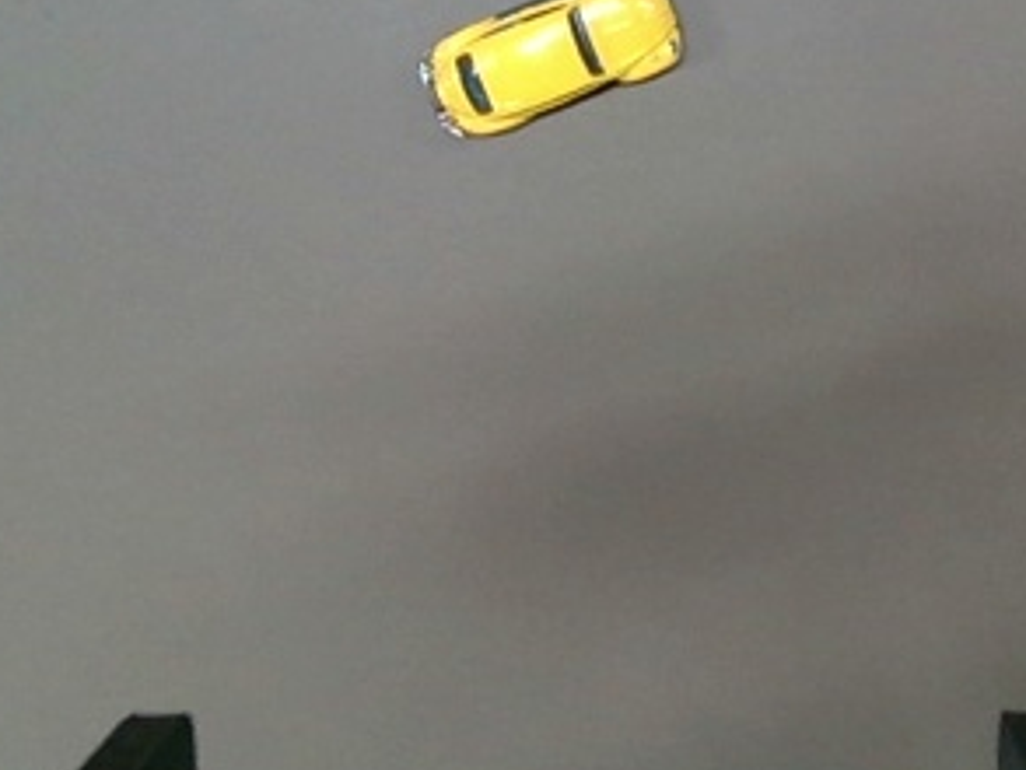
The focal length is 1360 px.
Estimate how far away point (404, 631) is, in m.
0.642
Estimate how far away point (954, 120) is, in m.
0.594
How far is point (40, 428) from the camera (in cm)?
61.9
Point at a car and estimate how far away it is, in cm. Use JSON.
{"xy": [600, 33], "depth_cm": 55.5}
